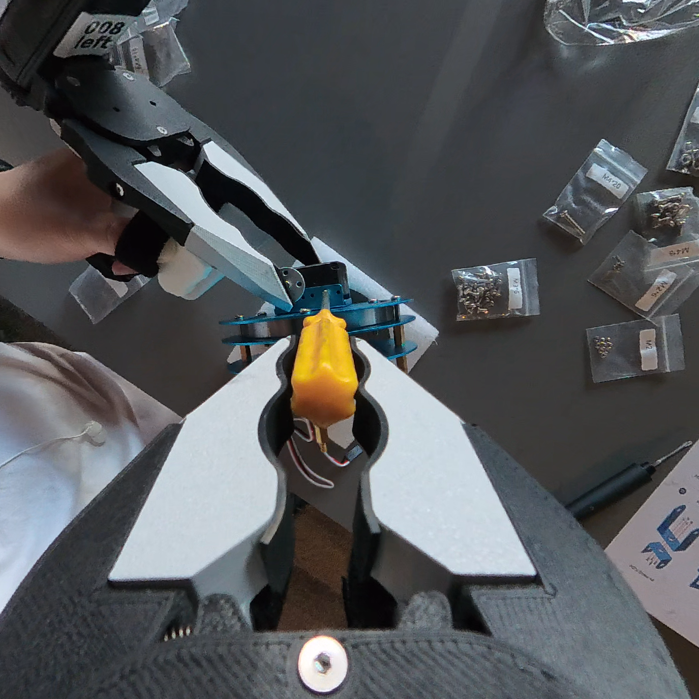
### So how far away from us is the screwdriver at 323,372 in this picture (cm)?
10.2 cm

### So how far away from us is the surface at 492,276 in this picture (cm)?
31.3 cm

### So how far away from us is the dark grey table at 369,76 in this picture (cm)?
30.9 cm

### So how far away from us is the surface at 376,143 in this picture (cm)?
31.2 cm

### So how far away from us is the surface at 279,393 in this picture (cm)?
10.4 cm

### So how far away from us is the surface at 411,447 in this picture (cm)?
8.8 cm

